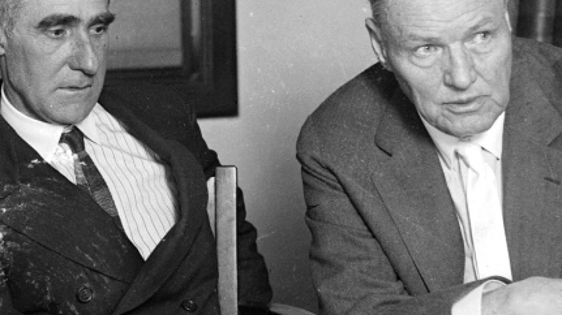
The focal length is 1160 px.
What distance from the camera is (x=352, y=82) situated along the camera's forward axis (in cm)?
243

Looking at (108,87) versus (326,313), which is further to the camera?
(108,87)

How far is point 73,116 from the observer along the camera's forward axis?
101 inches

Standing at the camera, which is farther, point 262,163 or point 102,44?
point 262,163

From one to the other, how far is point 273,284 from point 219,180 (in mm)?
1136

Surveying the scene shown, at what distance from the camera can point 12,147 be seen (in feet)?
8.02

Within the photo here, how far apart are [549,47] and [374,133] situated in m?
0.39

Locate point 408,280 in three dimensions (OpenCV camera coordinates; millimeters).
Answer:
(240, 234, 2243)

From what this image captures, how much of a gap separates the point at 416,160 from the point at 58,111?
80cm

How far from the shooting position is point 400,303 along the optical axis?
2083 millimetres

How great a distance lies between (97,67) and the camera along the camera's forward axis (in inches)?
101

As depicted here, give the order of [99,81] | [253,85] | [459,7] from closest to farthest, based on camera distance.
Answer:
1. [459,7]
2. [99,81]
3. [253,85]

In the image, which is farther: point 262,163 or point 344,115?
point 262,163

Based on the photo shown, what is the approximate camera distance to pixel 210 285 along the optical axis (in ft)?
8.53

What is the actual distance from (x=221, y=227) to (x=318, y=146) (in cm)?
27

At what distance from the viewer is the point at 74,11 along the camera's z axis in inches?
100

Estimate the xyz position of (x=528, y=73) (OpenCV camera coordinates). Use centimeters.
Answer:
(48, -17, 234)

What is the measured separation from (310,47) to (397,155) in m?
1.20

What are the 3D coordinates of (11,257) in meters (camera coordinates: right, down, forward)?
(-0.56, 0.21, 2.38)

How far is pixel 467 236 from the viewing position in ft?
7.63

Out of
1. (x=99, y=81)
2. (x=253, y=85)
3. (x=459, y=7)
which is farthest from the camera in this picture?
(x=253, y=85)

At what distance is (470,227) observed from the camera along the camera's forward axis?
232 centimetres

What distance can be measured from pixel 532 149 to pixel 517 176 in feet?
0.20
